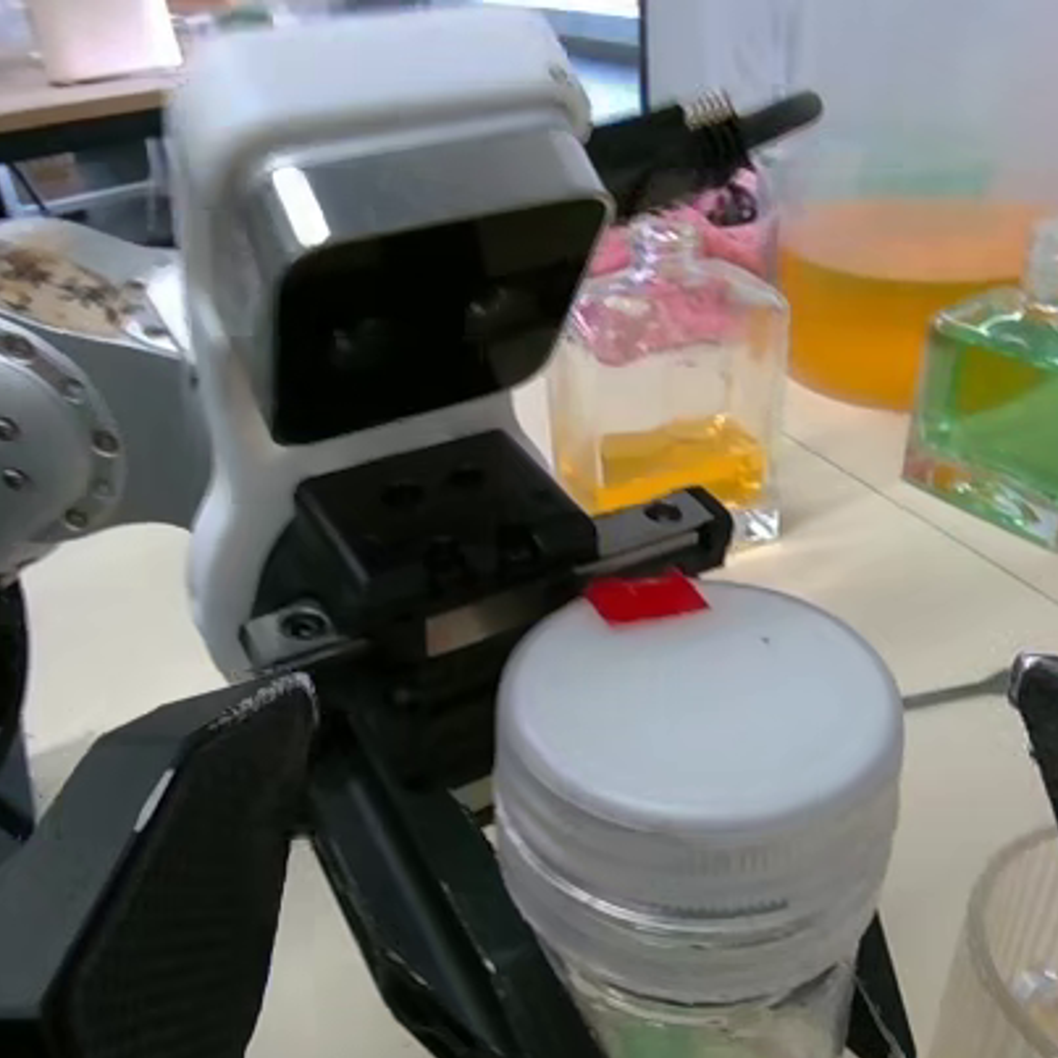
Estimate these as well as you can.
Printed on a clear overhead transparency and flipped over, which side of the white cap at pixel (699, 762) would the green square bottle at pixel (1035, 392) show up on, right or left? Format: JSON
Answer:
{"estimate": "left"}
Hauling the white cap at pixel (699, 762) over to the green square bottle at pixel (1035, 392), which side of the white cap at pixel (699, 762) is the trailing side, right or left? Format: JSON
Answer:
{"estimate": "left"}
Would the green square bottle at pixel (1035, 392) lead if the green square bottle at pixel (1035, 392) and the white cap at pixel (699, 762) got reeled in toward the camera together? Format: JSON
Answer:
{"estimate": "no"}
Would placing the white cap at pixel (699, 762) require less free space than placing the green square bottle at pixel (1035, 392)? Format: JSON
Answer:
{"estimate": "yes"}
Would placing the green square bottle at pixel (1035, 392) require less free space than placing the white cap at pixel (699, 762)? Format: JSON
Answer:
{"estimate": "no"}
